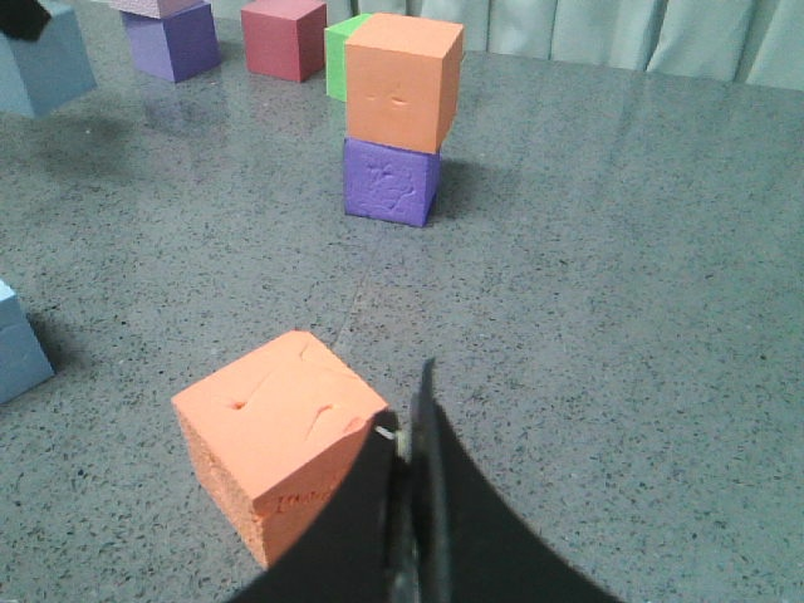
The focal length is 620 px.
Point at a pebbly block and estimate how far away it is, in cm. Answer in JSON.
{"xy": [390, 182], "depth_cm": 42.0}
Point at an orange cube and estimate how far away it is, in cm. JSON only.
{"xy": [403, 59], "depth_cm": 36.4}
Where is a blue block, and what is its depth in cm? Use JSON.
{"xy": [45, 72], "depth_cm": 44.4}
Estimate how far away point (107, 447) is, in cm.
29.5
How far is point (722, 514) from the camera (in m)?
0.281
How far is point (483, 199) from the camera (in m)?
0.469
